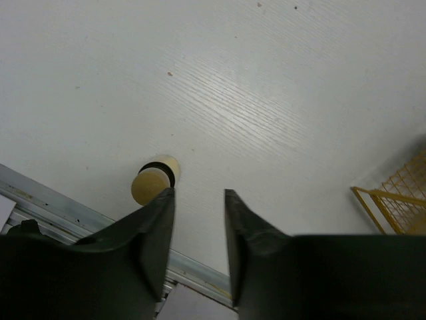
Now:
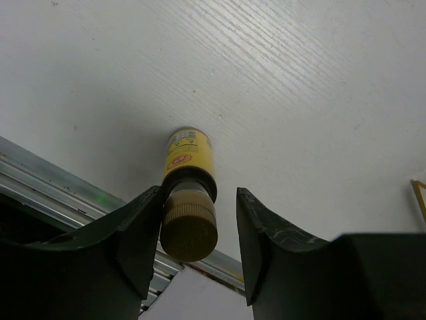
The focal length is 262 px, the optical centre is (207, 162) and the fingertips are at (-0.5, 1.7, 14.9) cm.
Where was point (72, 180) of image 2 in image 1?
[83, 213]
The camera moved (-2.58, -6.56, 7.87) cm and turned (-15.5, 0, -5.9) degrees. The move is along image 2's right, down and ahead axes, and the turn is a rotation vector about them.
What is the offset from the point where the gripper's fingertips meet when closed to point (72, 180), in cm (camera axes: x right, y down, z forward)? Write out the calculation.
Same point in image 1: (83, 213)
Lens distortion: small
Without the rotation = (83, 213) rotated by (15.5, 0, 5.9) degrees = (83, 129)
Shift in y = 129 - 180 = -51 px
Pixels from centre = 129 - 162 = -33 px
Depth = (focal length × move down - pixels from centre × move ahead) / shift = (262 × (-6.56) - (-33) × 7.87) / (-51) = (-1718.72 - (-259.71)) / (-51) = -1459.01 / (-51) = 28.6 cm
Right of the camera ≈ -14.9 cm
Down from the camera ≈ 2.0 cm
Offset = (right, down, depth) - fingertips = (-14.9, 2.0, 28.6) - (-0.5, 1.7, 14.9) = (-14.4, 0.3, 13.7) cm
Between the fingers? no
